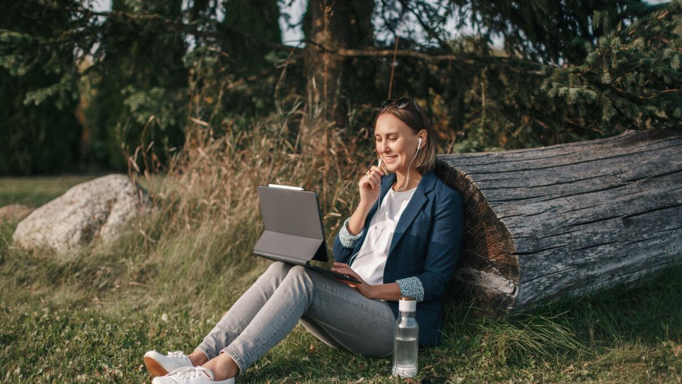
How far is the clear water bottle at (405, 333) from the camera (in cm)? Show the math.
Opposite edges: (407, 297), (404, 378)
Actual size ≈ 39.0 cm
Size in pixels = √((407 - 404)² + (378 - 297)²) = 81 px
Focal length ≈ 590 px
Distance = focal length × actual size / size in pixels = 590 × 39.0 / 81 = 284.1 cm
